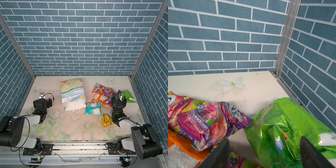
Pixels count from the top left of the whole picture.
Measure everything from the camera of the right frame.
(1) How far must I translate sideways so my jaws align with the loose green packet at pixel (293, 128) in cm?
Solution: Right by 4.9 centimeters
(2) How far ahead of the fingertips is the loose green packet at pixel (293, 128), measured along the gripper's pointing direction in cm?
Solution: 4.4 centimeters
